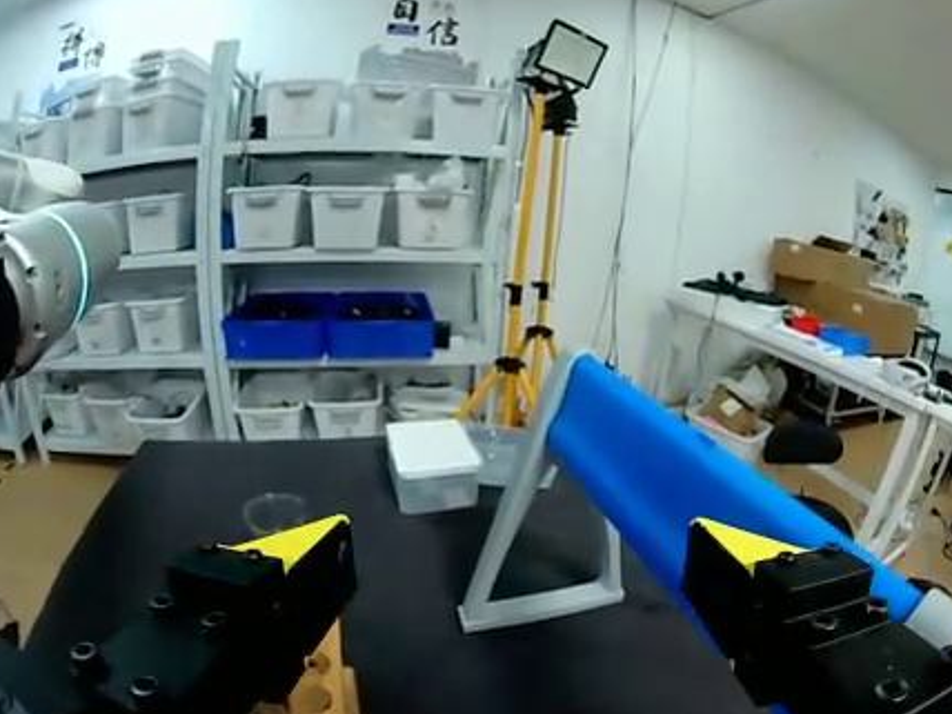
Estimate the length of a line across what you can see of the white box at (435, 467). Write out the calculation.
Actual size ≈ 10.7 cm
Opposite edges: (390, 467), (479, 467)
Apparent size = 479 - 390 = 89 px
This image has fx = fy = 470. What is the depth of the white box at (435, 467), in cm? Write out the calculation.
Distance = focal length × actual size / apparent size = 470 × 10.7 / 89 = 56.5 cm
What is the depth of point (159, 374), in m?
1.710
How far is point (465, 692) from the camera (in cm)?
31.3
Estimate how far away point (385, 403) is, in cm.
206.3
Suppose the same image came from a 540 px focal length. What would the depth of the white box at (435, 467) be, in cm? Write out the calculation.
Distance = focal length × actual size / apparent size = 540 × 10.7 / 89 = 64.9 cm
